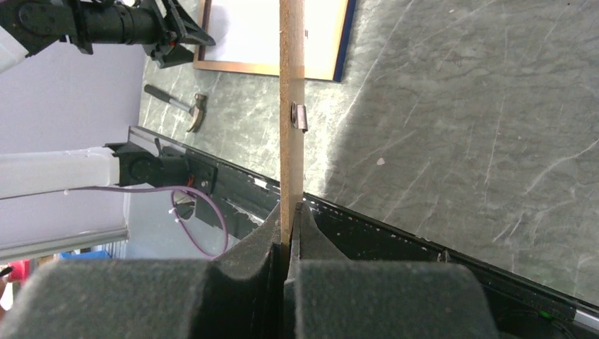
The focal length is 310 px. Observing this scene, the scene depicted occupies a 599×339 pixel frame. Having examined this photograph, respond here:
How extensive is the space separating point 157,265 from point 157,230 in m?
0.798

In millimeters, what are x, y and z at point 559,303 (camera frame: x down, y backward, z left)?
(123, -277, -233)

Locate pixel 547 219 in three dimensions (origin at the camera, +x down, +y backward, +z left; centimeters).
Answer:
(4.8, -28.2, -22.5)

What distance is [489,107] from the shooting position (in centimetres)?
30.9

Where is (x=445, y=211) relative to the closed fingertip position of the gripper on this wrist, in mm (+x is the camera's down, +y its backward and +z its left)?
(29, -187, -160)

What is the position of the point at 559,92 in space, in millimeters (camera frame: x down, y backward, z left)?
(-69, -275, -230)

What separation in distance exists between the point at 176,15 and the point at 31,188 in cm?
34.1

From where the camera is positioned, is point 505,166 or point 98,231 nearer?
point 505,166

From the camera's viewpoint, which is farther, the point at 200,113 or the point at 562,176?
the point at 200,113

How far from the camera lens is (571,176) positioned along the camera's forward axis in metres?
0.271

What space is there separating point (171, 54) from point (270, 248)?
585 millimetres

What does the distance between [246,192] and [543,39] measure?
44.1 centimetres

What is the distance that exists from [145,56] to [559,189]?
0.855m

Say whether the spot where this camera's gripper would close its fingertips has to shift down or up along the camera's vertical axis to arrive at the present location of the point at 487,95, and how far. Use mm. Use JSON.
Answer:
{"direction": "up", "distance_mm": 92}

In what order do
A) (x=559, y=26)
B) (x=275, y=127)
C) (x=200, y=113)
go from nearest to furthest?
(x=559, y=26) < (x=275, y=127) < (x=200, y=113)

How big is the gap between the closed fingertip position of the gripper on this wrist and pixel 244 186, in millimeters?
404

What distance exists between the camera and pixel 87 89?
71.8 centimetres

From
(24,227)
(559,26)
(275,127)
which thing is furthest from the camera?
(24,227)

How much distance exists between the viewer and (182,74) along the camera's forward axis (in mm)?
657

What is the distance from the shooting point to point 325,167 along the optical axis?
434 millimetres

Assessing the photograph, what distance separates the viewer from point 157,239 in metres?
0.741

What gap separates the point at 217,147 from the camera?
58.7 cm

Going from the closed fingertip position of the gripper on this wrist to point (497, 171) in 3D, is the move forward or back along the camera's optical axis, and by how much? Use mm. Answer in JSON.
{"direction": "forward", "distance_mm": 156}

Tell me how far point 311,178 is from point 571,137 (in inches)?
11.51

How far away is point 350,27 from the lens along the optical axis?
1.323 ft

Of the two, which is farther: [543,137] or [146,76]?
[146,76]

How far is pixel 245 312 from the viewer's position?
0.052 meters
